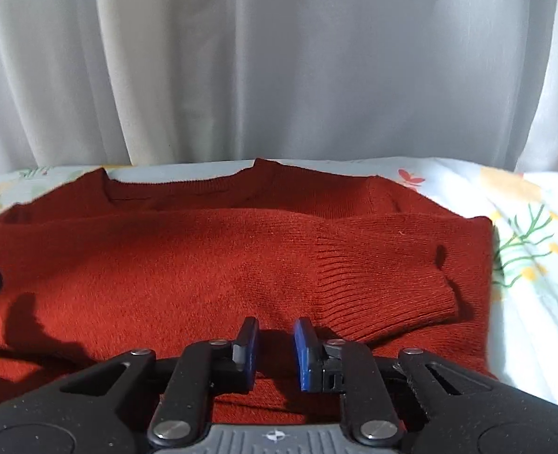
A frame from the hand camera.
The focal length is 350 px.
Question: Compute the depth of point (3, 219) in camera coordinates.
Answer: 29.5 cm.

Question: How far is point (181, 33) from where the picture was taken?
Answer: 33.7 cm.

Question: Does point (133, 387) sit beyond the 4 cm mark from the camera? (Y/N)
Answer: Y.

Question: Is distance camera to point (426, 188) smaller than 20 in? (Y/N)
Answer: Y.

